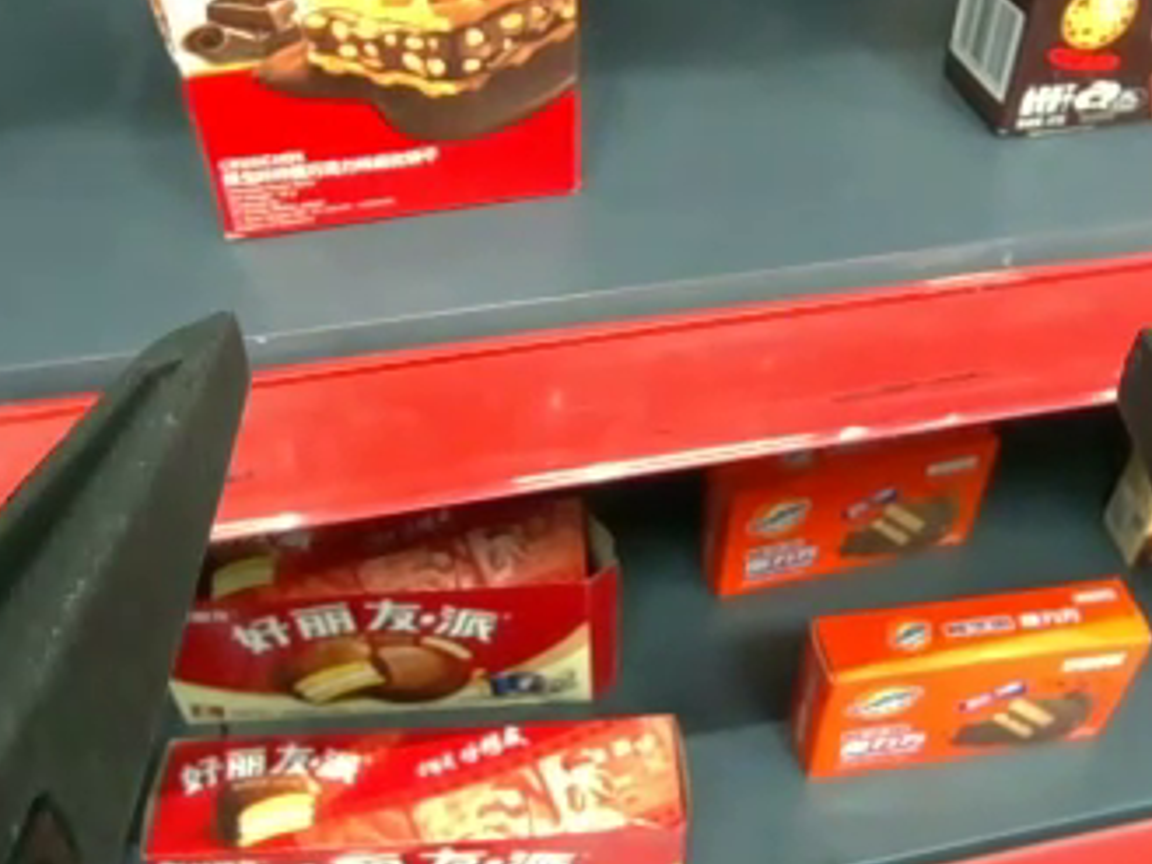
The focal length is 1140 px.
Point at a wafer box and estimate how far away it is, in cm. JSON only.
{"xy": [992, 673], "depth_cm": 56.8}
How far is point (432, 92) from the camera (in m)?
0.30
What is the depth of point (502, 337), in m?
0.28
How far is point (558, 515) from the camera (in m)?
0.59
